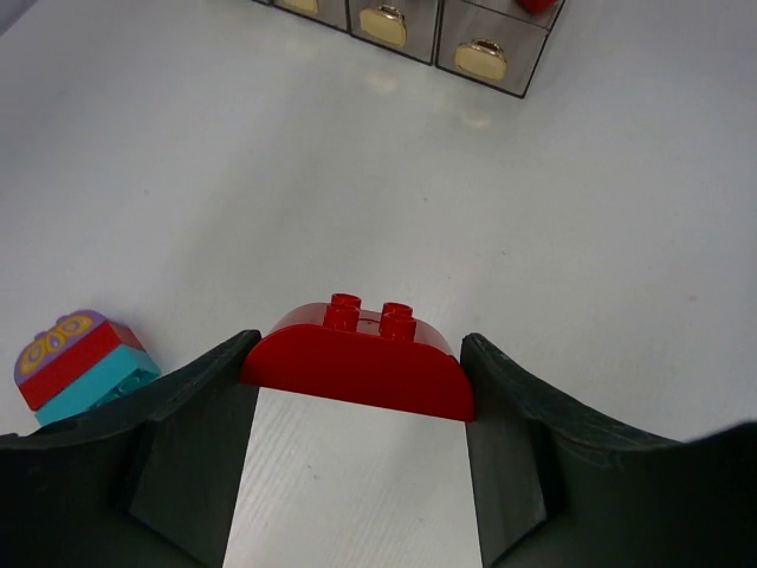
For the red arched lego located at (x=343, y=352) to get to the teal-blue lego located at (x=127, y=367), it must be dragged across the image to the left.
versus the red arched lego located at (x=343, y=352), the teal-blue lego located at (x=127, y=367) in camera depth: farther
